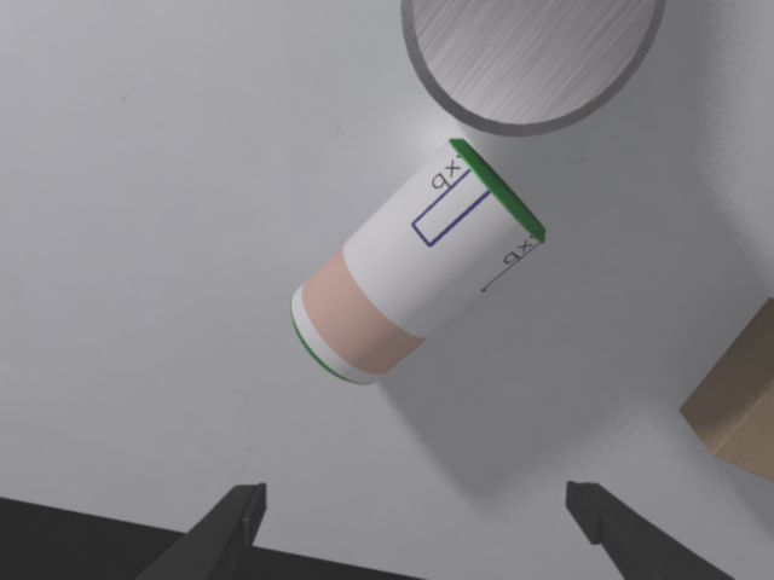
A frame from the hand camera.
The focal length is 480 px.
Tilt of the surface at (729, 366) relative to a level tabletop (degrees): 90
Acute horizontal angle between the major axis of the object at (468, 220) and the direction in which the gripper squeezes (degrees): 46
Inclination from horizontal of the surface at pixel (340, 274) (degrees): 49
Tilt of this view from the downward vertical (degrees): 22
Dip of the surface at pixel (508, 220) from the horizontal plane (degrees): 12
